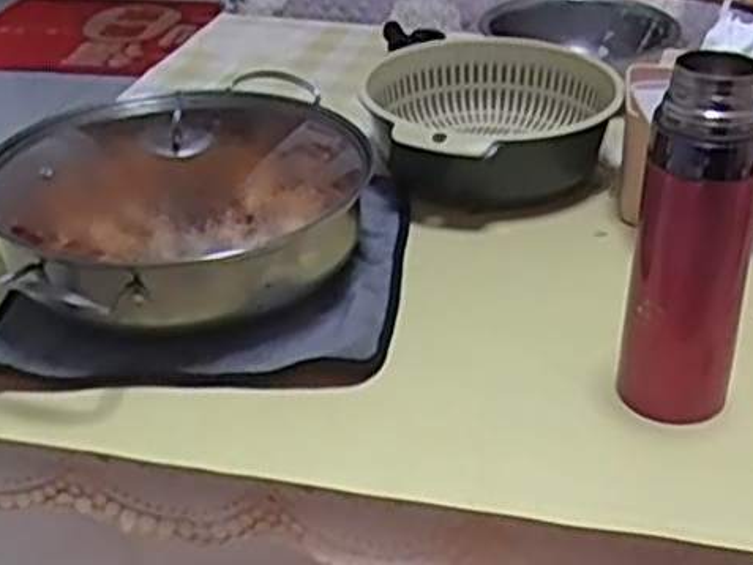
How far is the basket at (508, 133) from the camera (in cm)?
89.4
